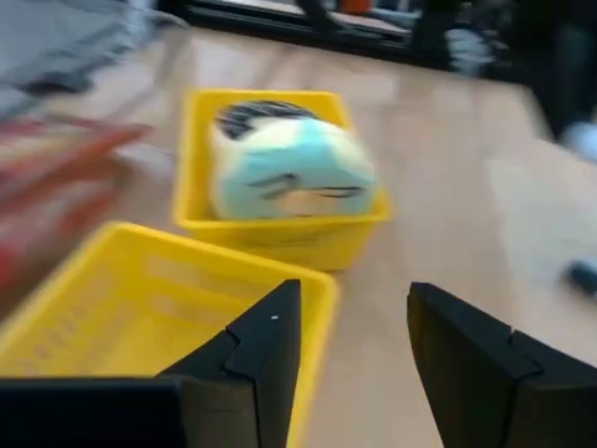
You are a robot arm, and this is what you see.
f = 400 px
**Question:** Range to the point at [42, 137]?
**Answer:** roughly 268 millimetres

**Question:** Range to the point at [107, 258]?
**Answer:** roughly 187 millimetres

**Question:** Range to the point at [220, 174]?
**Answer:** roughly 188 millimetres

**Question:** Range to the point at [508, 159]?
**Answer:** roughly 367 millimetres

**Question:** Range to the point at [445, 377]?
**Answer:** roughly 80 millimetres

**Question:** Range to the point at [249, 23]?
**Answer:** roughly 540 millimetres

